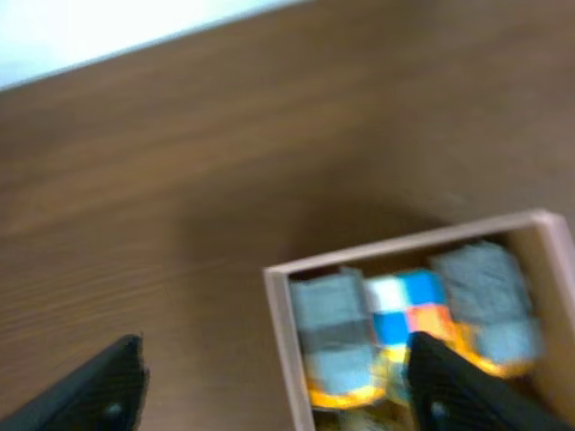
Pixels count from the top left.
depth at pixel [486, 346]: 27.3 cm
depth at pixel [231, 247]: 35.6 cm
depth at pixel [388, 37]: 39.5 cm
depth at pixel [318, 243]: 35.5 cm
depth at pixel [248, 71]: 39.0 cm
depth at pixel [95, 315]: 34.4 cm
